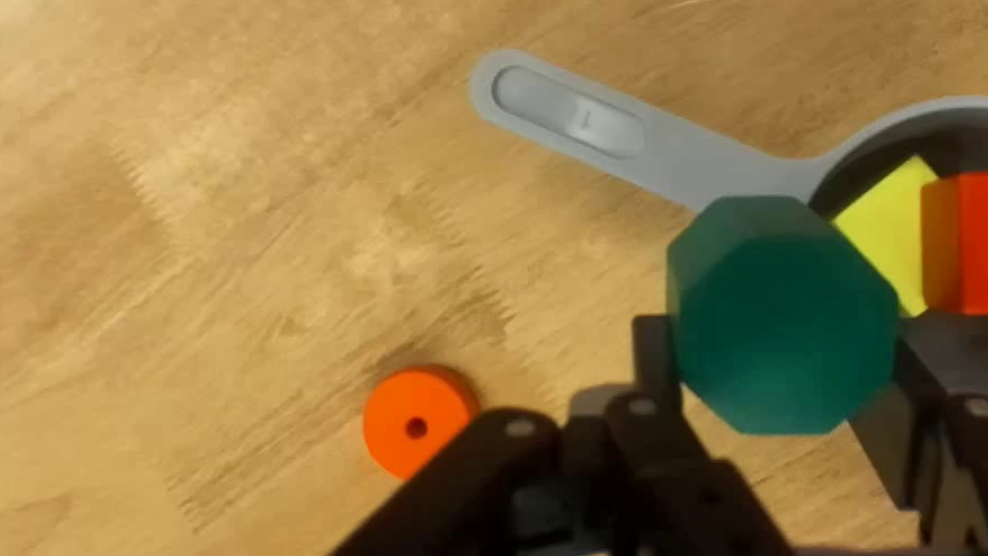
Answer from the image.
Input: With a gradient filter shading the lower part of the frame, which of the yellow block at x=878, y=223 or the green block at x=783, y=309 receives heavier shading?
Output: the green block
Input: When rendering a z-buffer whose values increase with distance from the camera, which has the smaller value, the yellow block at x=878, y=223 or the green block at x=783, y=309?
Output: the green block
